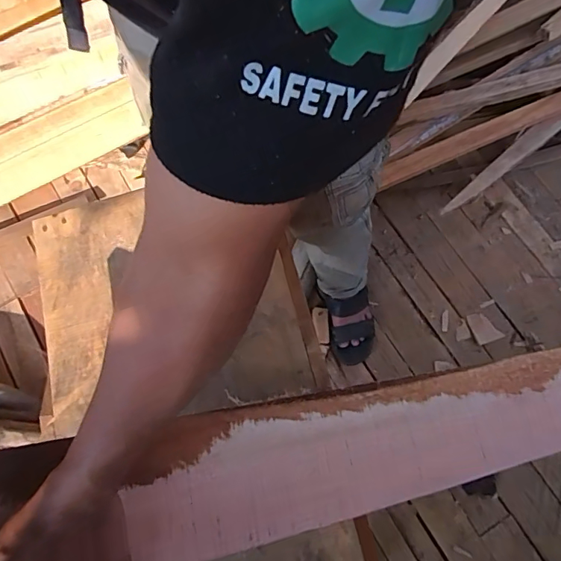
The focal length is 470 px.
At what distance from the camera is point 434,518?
104.0 cm

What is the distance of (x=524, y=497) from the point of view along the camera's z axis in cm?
104.5

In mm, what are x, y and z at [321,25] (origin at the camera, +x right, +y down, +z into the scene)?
(12, -76, 142)

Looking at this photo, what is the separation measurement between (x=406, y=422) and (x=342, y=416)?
0.078 meters

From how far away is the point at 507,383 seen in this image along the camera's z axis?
596 millimetres

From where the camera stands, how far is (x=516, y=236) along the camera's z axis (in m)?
1.224

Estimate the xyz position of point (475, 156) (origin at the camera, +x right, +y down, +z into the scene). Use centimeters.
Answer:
(52.5, -33.4, 127.0)

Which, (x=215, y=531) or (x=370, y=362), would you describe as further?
(x=370, y=362)

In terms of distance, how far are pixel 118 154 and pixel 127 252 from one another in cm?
80.2

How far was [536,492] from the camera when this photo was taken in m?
1.049

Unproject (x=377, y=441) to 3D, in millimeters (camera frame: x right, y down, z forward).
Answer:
(103, 169, 497)

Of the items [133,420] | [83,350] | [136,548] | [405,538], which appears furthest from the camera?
[405,538]

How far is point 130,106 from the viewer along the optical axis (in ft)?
4.237

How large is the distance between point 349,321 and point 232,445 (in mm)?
747

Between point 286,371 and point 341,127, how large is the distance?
386 mm

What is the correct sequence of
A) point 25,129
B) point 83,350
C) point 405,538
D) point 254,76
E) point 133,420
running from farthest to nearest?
point 25,129 > point 405,538 > point 83,350 > point 133,420 > point 254,76

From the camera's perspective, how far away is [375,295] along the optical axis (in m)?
1.189

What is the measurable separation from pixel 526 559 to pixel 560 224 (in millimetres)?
803

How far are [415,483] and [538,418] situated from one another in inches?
8.37

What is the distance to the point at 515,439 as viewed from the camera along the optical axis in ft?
1.859

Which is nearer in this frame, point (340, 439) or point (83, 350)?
point (340, 439)

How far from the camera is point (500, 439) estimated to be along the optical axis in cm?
55.7

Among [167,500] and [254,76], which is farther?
[167,500]
